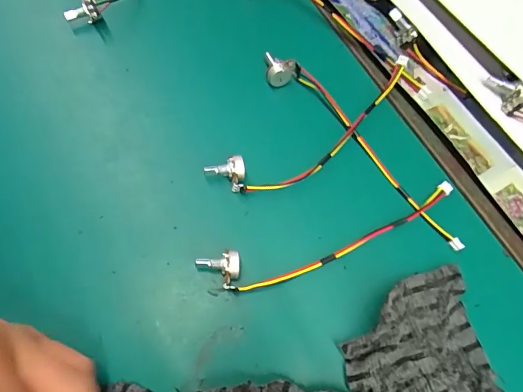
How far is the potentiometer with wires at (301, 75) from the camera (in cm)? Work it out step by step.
Opposite edges: (265, 67), (465, 246)
Physical span ≈ 17.6 cm
Span in pixels = sqrt((465 - 265)^2 + (246 - 67)^2) = 268 px
Focal length ≈ 400 px
Depth = focal length * physical span / span in pixels = 400 * 17.6 / 268 = 26.3 cm
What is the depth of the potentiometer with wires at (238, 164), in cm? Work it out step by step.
Opposite edges: (208, 176), (406, 69)
Physical span ≈ 14.6 cm
Span in pixels = sqrt((406 - 208)^2 + (176 - 69)^2) = 225 px
Depth = focal length * physical span / span in pixels = 400 * 14.6 / 225 = 26.0 cm
